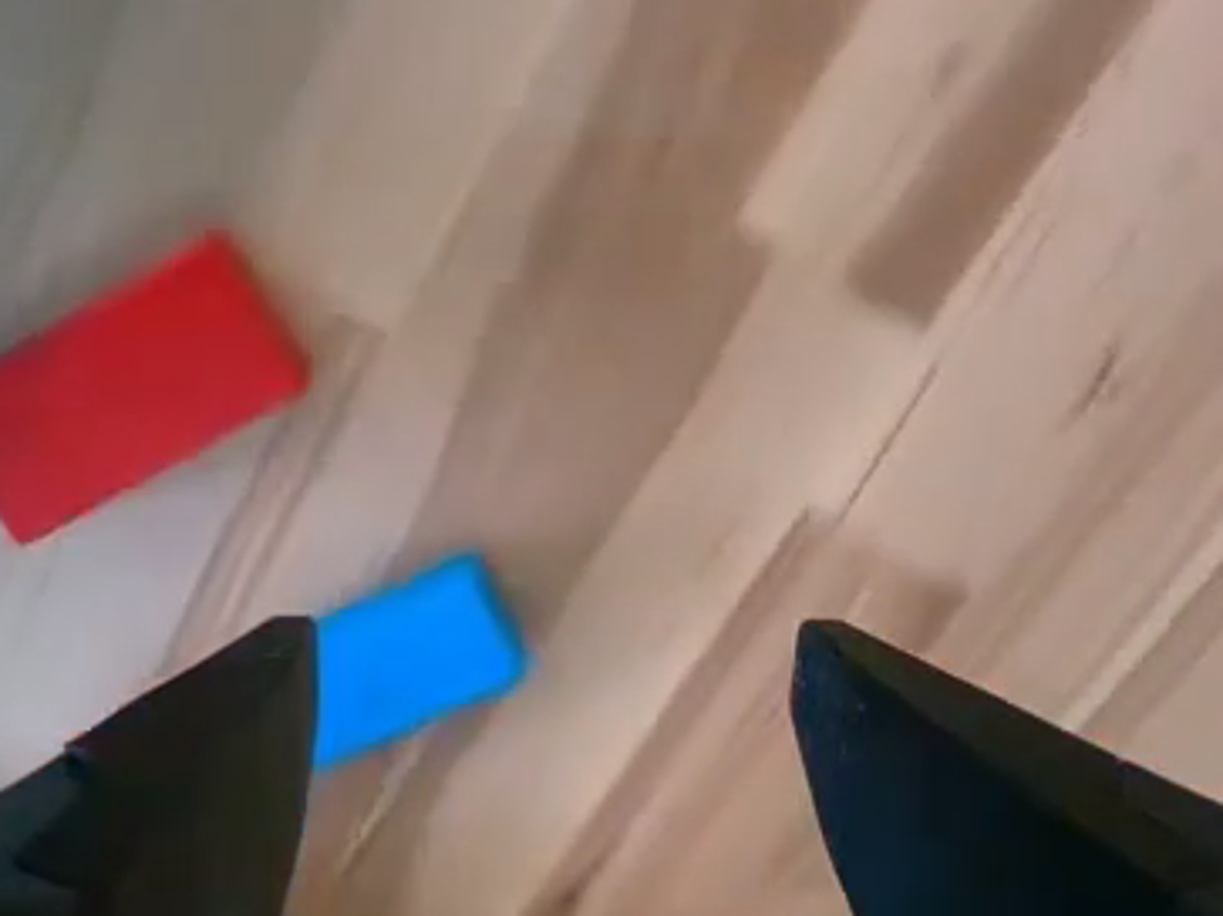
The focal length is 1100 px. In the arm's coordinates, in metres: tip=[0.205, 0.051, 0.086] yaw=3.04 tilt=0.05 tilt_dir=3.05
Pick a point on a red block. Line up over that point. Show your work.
Red block: at (119, 385)
Where the gripper would land: (505, 399)
Gap right in the picture ≈ -0.068 m
Gap up in the picture ≈ 0.008 m
Picture right, in the arm's axes = (cos(yaw), sin(yaw)) = (cos(3.04), sin(3.04)) = (-0.995, 0.101)
Picture up, in the arm's axes = (-sin(yaw), cos(yaw)) = (-0.101, -0.995)
Move = gap right × picture right + gap up × picture up = -0.068 × (-0.995, 0.101) + 0.008 × (-0.101, -0.995) = (0.067, -0.015) m
Target = tip + move = (0.205, 0.051) + (0.067, -0.015) = (0.272, 0.036) m
Length of the move = √(0.067² + (-0.015)²) = 0.069 m
Lined up already (within 0.02 m)? 0.069 ≥ 0.02, so no
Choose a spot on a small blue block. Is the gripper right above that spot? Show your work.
Small blue block: at (412, 655)
Where the gripper would land: (505, 399)
Gap right in the picture ≈ -0.018 m
Gap up in the picture ≈ -0.047 m
Picture right, in the arm's axes = (cos(yaw), sin(yaw)) = (cos(3.04), sin(3.04)) = (-0.995, 0.101)
Picture up, in the arm's axes = (-sin(yaw), cos(yaw)) = (-0.101, -0.995)
Move = gap right × picture right + gap up × picture up = -0.018 × (-0.995, 0.101) + (-0.047) × (-0.101, -0.995) = (0.023, 0.045) m
Target = tip + move = (0.205, 0.051) + (0.023, 0.045) = (0.228, 0.096) m
Length of the move = √(0.023² + 0.045²) = 0.051 m
Lined up (within 0.02 m)? 0.051 ≥ 0.02, so no
